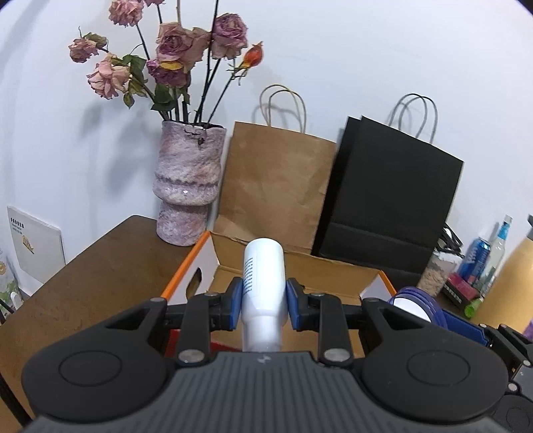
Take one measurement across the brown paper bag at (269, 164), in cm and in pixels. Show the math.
Real size ≈ 20.3 cm
Endpoints: (228, 154), (328, 179)
Size in the image = √((328 - 228)² + (179 - 154)²) = 103 px
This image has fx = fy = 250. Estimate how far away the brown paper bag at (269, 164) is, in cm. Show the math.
Distance from the camera = focal length · real size / size in the image = 250 · 20.3 / 103 = 49.3 cm
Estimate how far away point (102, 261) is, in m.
0.36
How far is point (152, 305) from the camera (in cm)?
8.8
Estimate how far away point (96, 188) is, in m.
0.57
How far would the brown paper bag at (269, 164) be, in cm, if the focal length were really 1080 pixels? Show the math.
Distance from the camera = focal length · real size / size in the image = 1080 · 20.3 / 103 = 212.9 cm
